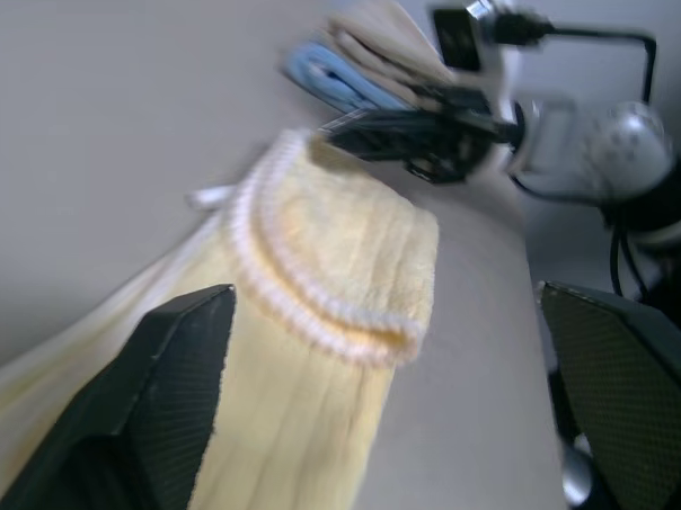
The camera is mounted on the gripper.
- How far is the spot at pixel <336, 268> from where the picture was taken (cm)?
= 23.0
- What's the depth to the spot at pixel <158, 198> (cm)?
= 21.7
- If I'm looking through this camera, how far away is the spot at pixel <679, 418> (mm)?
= 60
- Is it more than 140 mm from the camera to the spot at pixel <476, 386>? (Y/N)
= Y
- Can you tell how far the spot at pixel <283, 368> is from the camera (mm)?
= 173
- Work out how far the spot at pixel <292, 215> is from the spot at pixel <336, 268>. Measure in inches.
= 1.5
